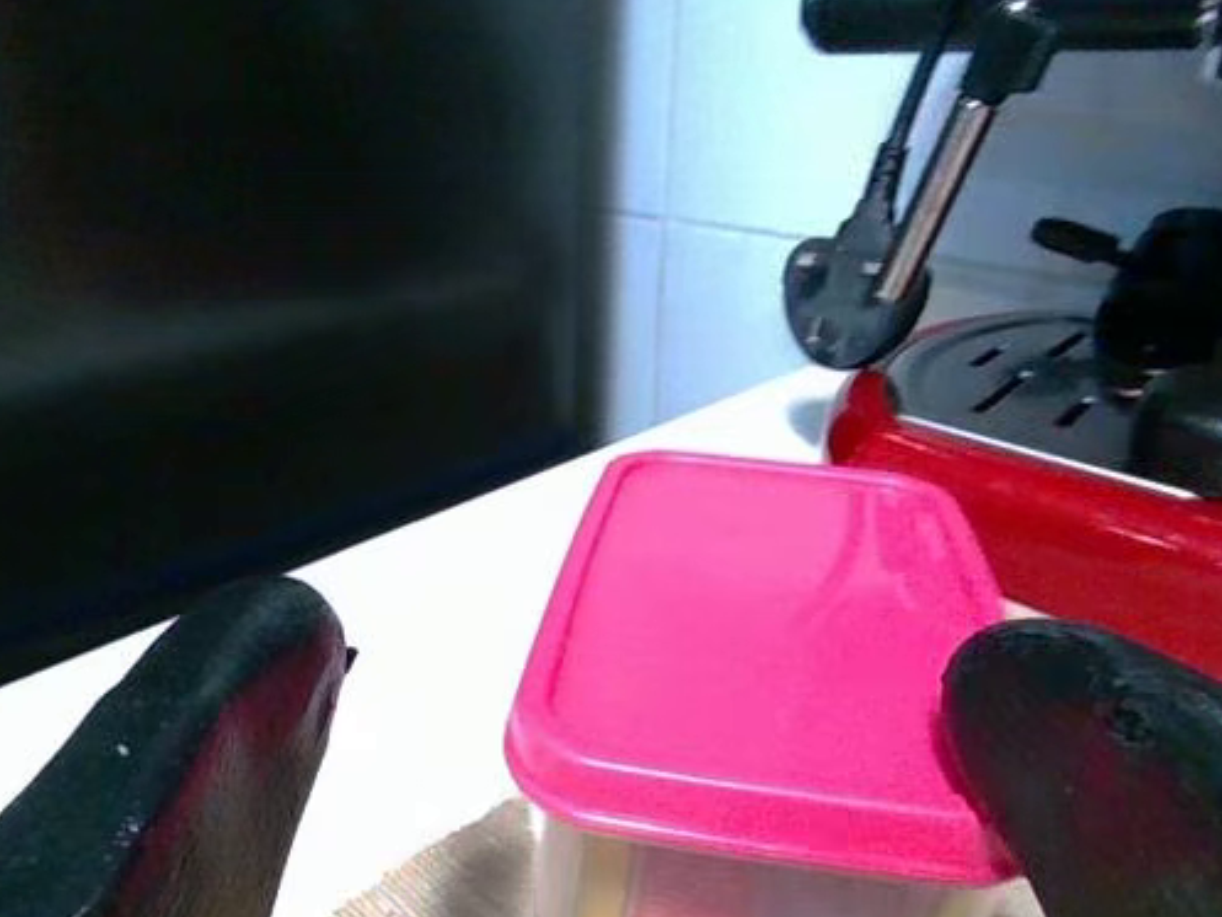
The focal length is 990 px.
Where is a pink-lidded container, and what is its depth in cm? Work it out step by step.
Pixel: (765, 869)
Edges: (520, 783), (976, 819)
Size in the image = sqrt((976 - 520)**2 + (819 - 783)**2) = 457 px
Real size ~ 4.8 cm
Distance = focal length * real size / size in the image = 990 * 4.8 / 457 = 10.4 cm
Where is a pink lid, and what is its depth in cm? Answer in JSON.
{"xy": [756, 623], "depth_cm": 13.4}
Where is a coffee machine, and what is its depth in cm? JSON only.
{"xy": [1149, 453], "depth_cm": 25.1}
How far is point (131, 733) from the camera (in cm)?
6.8
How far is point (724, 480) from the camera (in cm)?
17.5
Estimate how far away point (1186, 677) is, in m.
0.076
